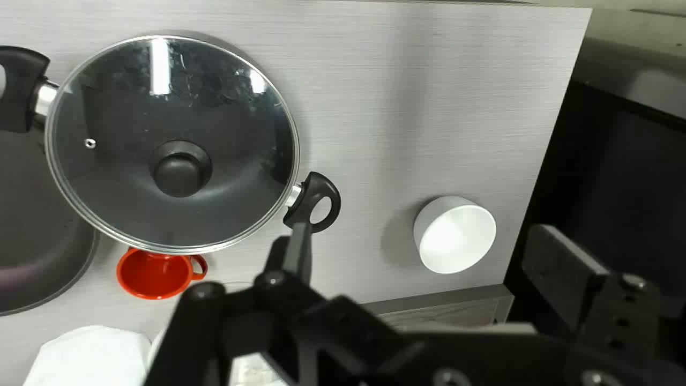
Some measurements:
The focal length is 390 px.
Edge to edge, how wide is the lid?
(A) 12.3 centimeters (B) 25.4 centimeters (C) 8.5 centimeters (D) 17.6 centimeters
B
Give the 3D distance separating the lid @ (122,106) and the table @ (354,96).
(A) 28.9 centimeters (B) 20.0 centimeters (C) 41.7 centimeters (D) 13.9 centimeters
A
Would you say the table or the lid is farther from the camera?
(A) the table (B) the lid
A
